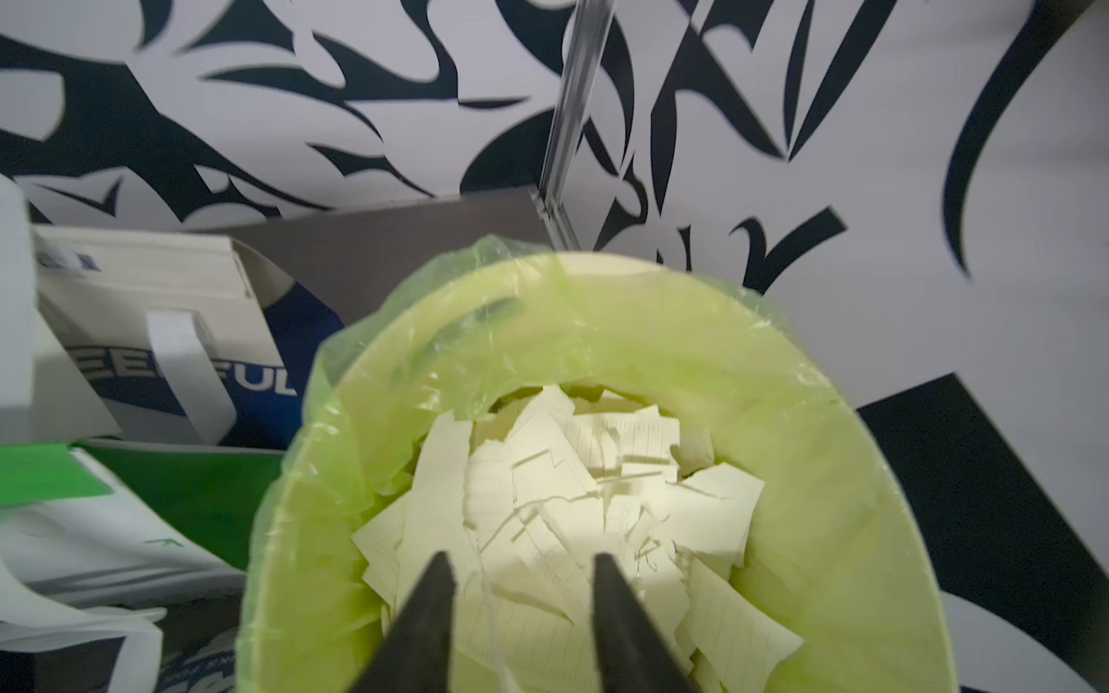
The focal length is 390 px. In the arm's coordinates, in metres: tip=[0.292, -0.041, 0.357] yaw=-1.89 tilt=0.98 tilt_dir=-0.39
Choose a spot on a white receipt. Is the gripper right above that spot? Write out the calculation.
White receipt: at (741, 639)
Spot straight below the gripper: (506, 577)
Error right in the image ≈ 0.130 m
Error up in the image ≈ -0.027 m
Image right, in the arm's axes = (cos(yaw), sin(yaw)) = (cos(-1.89), sin(-1.89)) = (-0.314, -0.949)
Image up, in the arm's axes = (-sin(yaw), cos(yaw)) = (0.949, -0.314)
Move = error right * image right + error up * image up = 0.130 * (-0.314, -0.949) + (-0.027) * (0.949, -0.314) = (-0.066, -0.115) m
New position = tip + move = (0.292, -0.041) + (-0.066, -0.115) = (0.226, -0.156) m
Length of the move = sqrt((-0.066)^2 + (-0.115)^2) = 0.133 m
Lined up (within 0.02 m)? 0.133 >= 0.02, so no
